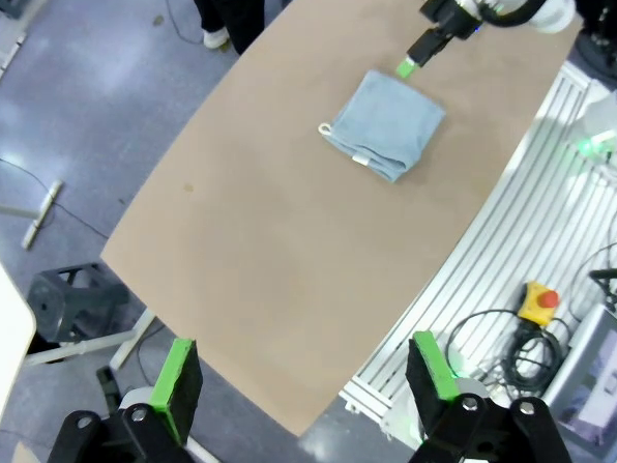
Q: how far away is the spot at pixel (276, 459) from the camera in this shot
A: 154.8 cm
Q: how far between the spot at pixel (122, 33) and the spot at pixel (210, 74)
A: 80.4 cm
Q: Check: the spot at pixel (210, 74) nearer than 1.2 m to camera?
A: no
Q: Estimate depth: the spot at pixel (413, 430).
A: 74.2 cm
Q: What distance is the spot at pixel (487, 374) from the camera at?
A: 73.8 cm
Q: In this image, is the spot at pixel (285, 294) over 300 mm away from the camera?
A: yes
